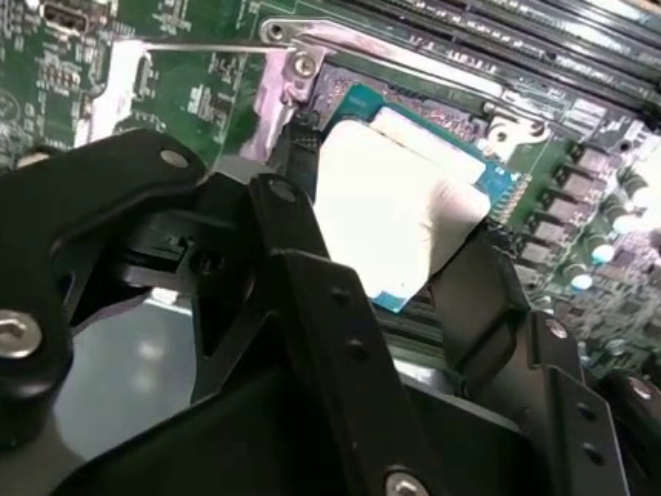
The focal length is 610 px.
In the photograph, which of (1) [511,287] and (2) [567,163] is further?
(2) [567,163]

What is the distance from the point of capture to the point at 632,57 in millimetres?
190

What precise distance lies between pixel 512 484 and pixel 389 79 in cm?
14.8

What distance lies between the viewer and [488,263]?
0.459 ft

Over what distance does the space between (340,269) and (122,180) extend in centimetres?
3.5

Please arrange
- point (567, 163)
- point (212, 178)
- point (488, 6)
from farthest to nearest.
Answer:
point (567, 163) → point (488, 6) → point (212, 178)

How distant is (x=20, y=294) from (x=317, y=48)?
14.7 cm

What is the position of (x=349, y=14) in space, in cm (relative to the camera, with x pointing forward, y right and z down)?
(18.9, 0.6, -7.3)

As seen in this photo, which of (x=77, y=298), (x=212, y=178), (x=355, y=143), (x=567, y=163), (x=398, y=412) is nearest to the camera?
(x=398, y=412)

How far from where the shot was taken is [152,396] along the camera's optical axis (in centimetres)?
21.9

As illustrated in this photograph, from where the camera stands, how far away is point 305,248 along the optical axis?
0.317 ft

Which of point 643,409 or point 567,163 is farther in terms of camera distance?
point 567,163

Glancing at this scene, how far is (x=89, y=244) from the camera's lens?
8.6 centimetres

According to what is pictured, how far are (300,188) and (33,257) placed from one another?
0.058m

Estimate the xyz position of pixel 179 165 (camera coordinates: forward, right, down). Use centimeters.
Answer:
(10.3, -2.5, -1.4)

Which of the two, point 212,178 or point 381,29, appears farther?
point 381,29

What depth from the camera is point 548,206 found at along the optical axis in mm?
219

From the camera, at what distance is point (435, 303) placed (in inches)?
6.07

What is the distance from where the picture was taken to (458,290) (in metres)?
0.146

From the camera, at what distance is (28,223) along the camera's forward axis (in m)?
0.076

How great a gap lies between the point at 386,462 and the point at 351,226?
0.091 metres

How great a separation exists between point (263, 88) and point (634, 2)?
0.117 metres

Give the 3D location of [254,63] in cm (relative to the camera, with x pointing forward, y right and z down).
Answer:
(20.2, -2.5, -6.1)
